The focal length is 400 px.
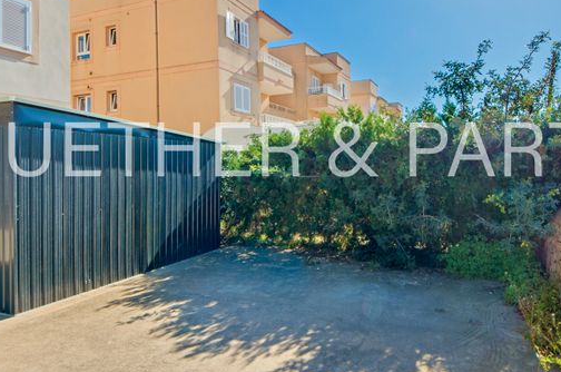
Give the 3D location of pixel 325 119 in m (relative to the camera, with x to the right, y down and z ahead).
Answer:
(0.98, -1.36, 7.89)

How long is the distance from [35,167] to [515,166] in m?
7.21

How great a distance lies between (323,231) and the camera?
8.55 m

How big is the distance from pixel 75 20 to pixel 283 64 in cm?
933

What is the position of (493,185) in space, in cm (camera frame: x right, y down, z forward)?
(378, -3, 652)

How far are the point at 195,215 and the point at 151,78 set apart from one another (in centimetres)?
1081

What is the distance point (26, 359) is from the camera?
15.2 ft

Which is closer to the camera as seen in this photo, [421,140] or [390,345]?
[390,345]

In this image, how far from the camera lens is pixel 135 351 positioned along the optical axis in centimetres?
463

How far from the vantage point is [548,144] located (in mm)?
5860

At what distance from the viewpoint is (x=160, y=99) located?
57.8 feet

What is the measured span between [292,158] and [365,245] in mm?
2378

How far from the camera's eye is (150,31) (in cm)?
1764

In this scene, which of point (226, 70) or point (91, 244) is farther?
point (226, 70)

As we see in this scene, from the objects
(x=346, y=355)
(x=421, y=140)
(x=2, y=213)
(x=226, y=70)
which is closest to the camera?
(x=346, y=355)

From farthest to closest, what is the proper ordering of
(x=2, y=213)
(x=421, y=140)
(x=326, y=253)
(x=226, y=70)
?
(x=226, y=70) → (x=326, y=253) → (x=421, y=140) → (x=2, y=213)

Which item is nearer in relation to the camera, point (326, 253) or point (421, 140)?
point (421, 140)

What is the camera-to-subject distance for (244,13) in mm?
17924

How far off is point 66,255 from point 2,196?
116 cm

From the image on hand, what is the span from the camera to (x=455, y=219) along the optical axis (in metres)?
7.09

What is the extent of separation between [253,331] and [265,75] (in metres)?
15.7

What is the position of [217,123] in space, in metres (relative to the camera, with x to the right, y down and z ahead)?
(-2.28, -2.60, 16.46)

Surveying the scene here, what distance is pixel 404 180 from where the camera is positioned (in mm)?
7190
